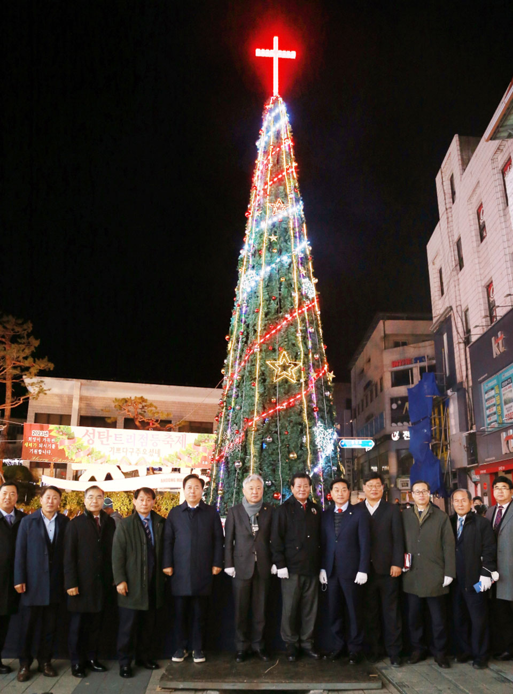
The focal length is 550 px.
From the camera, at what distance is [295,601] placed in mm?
5312

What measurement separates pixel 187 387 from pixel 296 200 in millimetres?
24782

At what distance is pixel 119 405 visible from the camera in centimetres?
2983

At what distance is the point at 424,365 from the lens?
39469mm

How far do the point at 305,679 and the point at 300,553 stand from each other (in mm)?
1063

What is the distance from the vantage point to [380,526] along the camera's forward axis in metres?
5.46

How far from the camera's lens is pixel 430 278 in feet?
95.9

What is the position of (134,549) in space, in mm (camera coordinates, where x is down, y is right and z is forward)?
(1917, -1157, 5250)

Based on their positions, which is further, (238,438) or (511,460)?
(511,460)

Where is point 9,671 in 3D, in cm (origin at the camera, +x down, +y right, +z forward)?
(295, -224, 504)

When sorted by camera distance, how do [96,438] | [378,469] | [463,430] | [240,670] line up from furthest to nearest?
[378,469] → [463,430] → [96,438] → [240,670]

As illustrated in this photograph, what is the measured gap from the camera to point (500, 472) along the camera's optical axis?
1786 cm

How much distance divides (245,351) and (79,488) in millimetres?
11931

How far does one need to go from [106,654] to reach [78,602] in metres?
0.82

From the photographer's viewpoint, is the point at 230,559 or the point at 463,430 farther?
the point at 463,430

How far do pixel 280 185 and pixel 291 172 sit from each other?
0.33 metres

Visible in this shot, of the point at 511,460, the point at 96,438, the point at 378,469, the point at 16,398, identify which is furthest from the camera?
the point at 378,469

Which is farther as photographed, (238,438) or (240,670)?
(238,438)

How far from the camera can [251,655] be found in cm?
535

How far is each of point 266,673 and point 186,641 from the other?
0.89 meters

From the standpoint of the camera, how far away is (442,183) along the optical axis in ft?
86.1

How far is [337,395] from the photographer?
60719 mm

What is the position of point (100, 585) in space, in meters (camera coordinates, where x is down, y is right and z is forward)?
(2.23, -1.46, 5.18)
